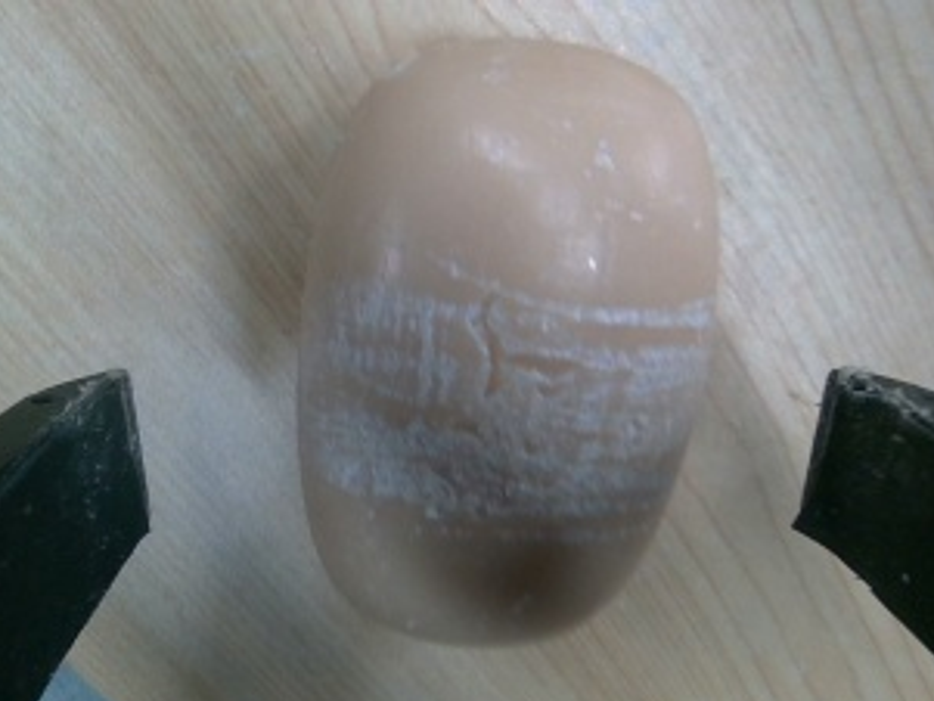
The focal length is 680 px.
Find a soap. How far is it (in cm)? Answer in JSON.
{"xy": [507, 311], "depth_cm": 7.2}
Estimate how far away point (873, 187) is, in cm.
10.5
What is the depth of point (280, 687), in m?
0.138
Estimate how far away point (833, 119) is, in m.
0.102
